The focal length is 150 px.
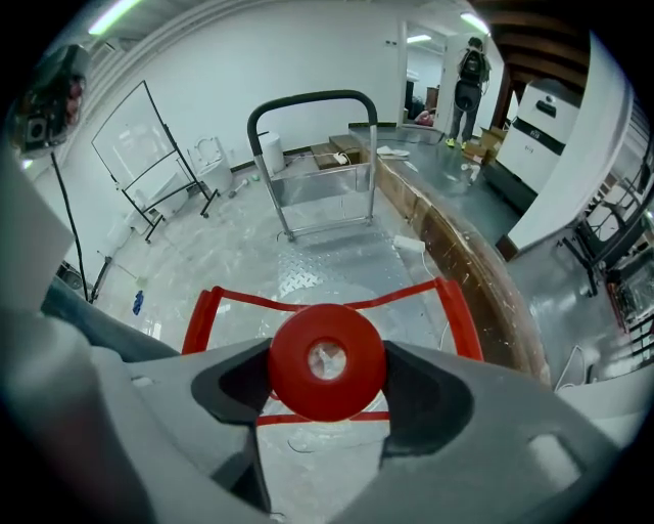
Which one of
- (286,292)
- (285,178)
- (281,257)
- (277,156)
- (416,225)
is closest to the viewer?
(285,178)

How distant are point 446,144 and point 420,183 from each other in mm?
1602

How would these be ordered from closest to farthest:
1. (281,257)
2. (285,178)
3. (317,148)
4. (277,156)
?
(285,178), (281,257), (277,156), (317,148)

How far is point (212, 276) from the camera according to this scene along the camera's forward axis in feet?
3.412

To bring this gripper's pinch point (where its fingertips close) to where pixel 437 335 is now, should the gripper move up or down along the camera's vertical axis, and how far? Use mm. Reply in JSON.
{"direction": "down", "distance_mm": 312}

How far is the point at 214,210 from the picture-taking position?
1604 mm

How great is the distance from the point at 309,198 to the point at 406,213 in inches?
32.41

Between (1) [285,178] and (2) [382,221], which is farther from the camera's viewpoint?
(2) [382,221]

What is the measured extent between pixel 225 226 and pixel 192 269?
528mm

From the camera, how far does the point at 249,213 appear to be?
4.690ft

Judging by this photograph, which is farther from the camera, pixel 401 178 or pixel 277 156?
pixel 277 156

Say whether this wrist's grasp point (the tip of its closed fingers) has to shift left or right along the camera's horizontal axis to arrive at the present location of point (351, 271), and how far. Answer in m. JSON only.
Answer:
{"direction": "right", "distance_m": 0.116}

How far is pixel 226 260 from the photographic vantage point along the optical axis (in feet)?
3.661

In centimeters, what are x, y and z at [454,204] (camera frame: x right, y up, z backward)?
(81.5, 40.0, -79.7)

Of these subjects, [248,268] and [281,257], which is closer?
[281,257]

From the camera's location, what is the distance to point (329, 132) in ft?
6.829

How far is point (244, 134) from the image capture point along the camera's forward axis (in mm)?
1808

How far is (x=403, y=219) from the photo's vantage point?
1174 millimetres

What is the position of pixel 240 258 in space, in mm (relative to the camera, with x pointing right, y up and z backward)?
(-682, 59, -1109)

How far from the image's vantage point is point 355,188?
717 mm

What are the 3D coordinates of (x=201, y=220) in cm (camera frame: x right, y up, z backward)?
(-152.6, 54.9, -152.2)

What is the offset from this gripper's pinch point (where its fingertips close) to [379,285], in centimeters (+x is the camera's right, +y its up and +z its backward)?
(24.1, -3.4, -57.4)

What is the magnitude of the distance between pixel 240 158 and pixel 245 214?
1.596 m

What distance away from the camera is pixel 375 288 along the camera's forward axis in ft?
2.213

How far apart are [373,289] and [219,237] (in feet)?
4.700

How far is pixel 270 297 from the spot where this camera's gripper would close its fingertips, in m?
0.888

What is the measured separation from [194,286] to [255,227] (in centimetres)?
71.6
